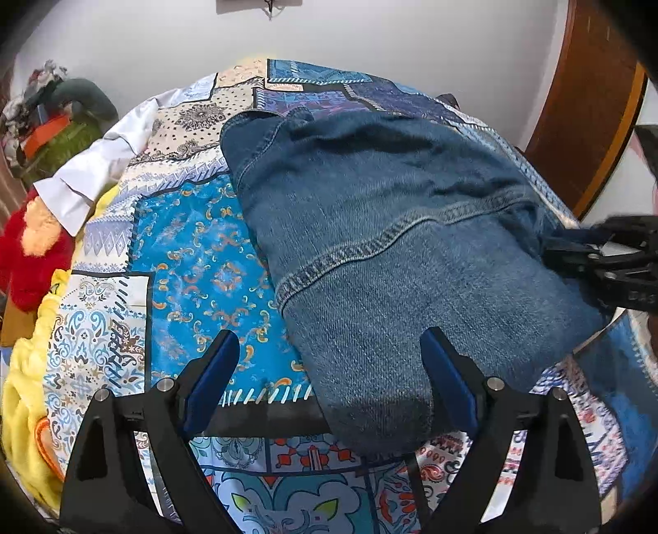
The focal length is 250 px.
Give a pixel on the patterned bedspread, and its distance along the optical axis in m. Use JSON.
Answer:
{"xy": [198, 263], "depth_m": 0.243}

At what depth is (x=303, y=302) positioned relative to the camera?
5.41 inches

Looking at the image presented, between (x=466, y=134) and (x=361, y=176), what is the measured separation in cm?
33.5

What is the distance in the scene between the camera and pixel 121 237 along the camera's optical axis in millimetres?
225

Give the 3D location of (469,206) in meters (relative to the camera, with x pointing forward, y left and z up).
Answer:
(0.156, -0.099, 0.041)

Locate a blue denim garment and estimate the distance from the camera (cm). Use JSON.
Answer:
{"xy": [395, 230], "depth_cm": 14.6}

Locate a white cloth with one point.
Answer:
(103, 164)

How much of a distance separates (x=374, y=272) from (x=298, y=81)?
1.812 ft

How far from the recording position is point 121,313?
0.614 feet

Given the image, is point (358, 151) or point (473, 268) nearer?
point (473, 268)

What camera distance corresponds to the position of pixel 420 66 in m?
1.068

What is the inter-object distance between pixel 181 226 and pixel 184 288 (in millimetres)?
74

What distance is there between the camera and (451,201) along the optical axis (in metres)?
0.158

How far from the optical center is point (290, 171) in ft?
0.656

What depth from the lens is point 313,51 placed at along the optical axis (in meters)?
0.956

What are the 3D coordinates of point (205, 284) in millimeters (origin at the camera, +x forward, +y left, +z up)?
(234, 126, -21)

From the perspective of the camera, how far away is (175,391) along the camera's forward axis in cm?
6.3

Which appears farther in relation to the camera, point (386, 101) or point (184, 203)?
point (386, 101)

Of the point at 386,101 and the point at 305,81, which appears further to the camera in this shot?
the point at 305,81

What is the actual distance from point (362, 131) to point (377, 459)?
233 millimetres

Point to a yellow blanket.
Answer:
(25, 394)
